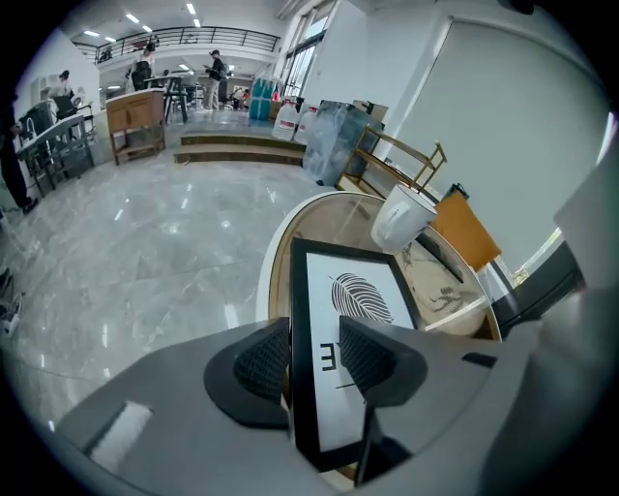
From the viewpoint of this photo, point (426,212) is 160 mm away.
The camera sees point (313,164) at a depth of 1449 mm.
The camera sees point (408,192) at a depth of 181 mm.
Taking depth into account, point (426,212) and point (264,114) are 3714 mm apart.
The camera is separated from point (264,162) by 1468 mm.
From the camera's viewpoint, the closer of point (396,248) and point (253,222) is point (396,248).
